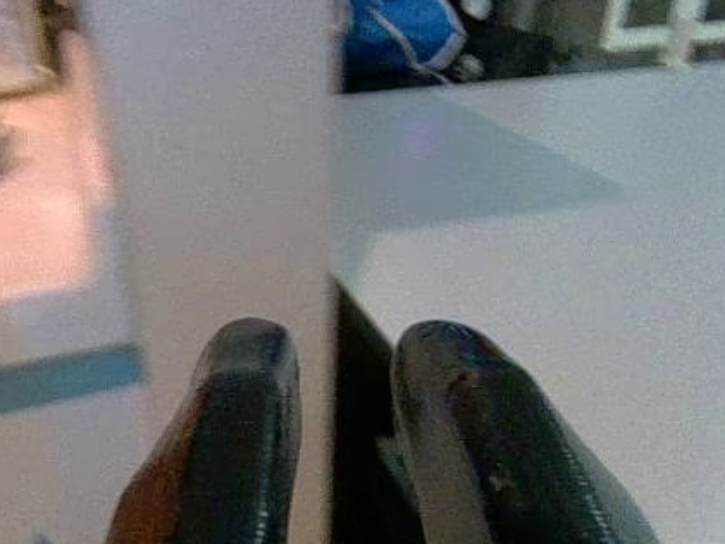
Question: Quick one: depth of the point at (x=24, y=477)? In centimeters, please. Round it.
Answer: 33

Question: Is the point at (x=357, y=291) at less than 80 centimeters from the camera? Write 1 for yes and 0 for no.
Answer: 1

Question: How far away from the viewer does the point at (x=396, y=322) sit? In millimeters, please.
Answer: 414

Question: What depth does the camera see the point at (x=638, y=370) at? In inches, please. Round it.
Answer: 15

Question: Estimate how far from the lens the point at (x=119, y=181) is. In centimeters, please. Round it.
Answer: 27

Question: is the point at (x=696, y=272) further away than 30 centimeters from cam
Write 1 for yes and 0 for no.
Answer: 1

